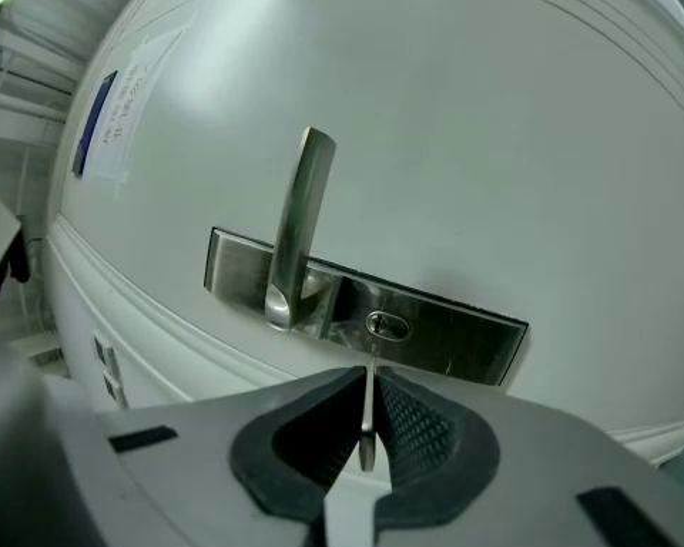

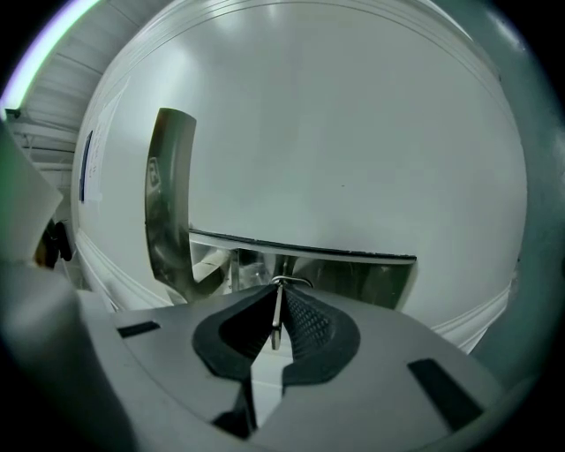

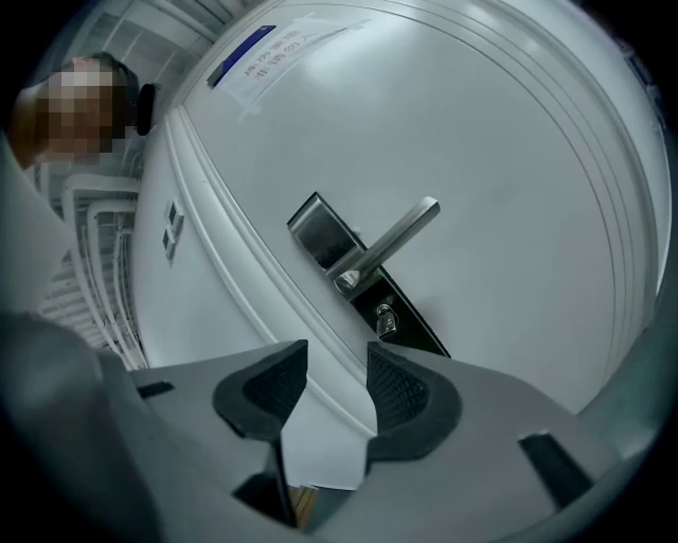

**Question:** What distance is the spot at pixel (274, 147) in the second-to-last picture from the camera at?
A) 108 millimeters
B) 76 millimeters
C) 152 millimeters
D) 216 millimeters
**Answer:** A)

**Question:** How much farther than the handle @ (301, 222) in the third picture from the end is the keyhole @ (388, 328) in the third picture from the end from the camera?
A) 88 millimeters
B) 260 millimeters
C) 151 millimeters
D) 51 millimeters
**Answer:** D)

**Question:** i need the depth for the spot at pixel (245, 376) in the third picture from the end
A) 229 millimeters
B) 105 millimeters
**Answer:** A)

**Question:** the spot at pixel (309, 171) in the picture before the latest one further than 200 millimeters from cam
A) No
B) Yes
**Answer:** A)

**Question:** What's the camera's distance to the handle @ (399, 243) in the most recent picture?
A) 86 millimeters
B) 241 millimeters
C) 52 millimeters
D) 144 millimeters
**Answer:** D)

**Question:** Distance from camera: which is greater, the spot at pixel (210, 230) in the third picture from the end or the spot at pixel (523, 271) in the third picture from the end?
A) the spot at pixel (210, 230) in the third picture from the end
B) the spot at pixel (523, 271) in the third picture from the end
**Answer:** A)

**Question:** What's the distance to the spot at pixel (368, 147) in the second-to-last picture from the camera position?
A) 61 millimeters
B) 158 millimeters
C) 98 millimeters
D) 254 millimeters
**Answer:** C)

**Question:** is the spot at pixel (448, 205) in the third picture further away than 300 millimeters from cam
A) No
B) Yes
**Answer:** A)

